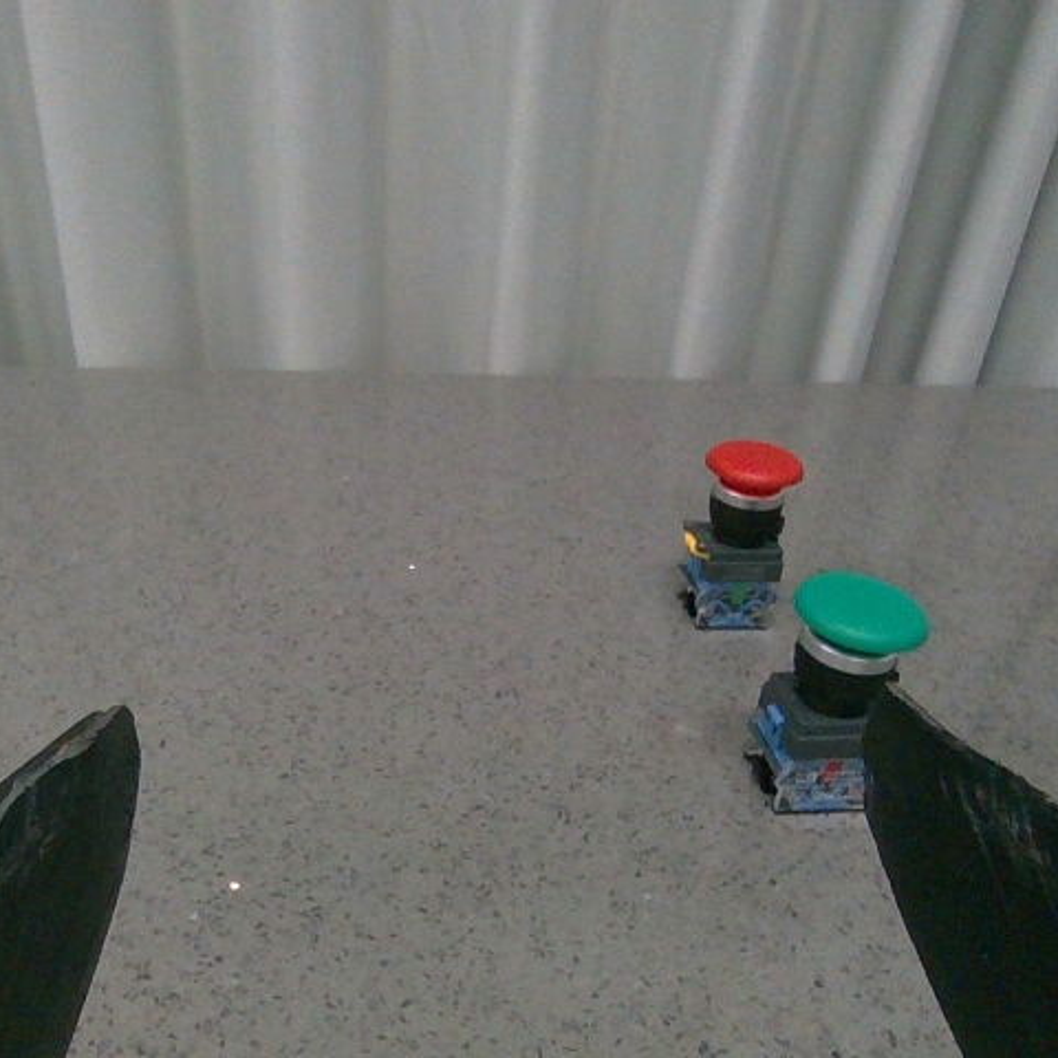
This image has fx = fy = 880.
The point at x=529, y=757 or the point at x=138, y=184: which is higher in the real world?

The point at x=138, y=184 is higher.

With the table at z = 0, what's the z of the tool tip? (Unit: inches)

I'd estimate 6.1 inches.

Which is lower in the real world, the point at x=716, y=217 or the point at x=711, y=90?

It's the point at x=716, y=217.

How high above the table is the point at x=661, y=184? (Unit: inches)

It's 5.5 inches up.

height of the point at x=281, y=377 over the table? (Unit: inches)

It's 0.0 inches up.

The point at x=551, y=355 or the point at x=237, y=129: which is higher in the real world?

It's the point at x=237, y=129.

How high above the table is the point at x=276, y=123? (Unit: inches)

Its height is 6.8 inches.

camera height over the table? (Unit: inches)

It's 8.8 inches up.

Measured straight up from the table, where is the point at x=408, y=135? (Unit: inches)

It's 6.6 inches up.

